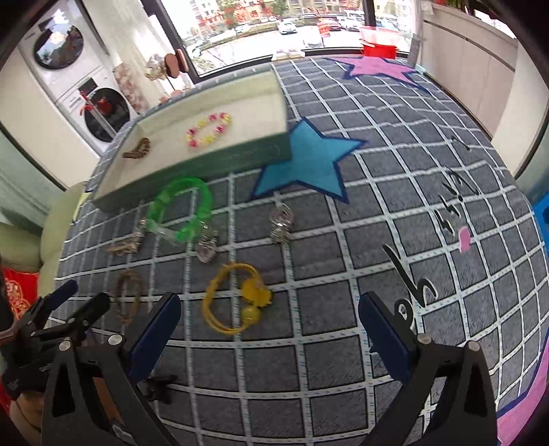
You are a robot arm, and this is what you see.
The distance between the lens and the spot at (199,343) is 0.141 m.
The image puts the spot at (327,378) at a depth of 0.111 m.
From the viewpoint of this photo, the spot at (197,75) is 1.557 m away.
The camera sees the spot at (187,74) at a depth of 1.457 m.
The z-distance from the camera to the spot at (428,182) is 0.153 m.
